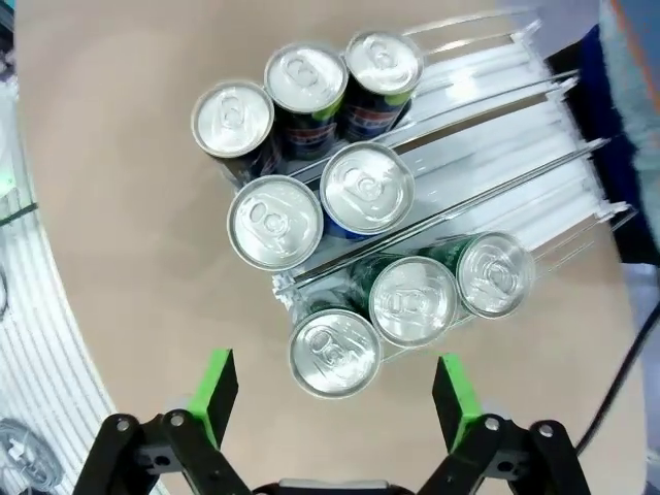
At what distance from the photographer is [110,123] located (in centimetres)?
33.0

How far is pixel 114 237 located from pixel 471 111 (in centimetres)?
38.3

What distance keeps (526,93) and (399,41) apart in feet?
0.714

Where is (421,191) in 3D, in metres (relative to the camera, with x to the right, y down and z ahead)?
(0.087, -0.063, 0.338)

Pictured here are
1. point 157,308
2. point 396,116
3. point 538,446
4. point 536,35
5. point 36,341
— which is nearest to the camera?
point 538,446

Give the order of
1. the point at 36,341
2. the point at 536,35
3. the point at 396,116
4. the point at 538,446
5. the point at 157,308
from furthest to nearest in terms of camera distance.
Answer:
the point at 536,35, the point at 36,341, the point at 157,308, the point at 396,116, the point at 538,446

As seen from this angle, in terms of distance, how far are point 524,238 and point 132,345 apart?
0.409m

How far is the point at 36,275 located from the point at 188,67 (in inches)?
15.74

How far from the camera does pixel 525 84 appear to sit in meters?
0.343

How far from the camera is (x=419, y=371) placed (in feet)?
1.119

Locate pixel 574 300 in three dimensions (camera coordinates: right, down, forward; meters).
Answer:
(0.274, 0.047, 0.349)

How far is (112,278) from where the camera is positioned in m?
0.330

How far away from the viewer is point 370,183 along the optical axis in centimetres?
19.8

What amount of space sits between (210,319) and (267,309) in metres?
0.055

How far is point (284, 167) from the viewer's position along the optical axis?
1.053ft

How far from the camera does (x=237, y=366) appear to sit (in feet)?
1.097

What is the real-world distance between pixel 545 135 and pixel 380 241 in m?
0.224

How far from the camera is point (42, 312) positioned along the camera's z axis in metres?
0.451

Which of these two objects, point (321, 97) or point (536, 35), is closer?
point (321, 97)

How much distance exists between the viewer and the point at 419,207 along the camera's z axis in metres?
0.337

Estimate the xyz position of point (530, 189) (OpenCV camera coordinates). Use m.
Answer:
(0.209, -0.072, 0.342)

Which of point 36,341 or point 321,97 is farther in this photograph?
point 36,341

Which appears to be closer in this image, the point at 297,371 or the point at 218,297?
the point at 297,371
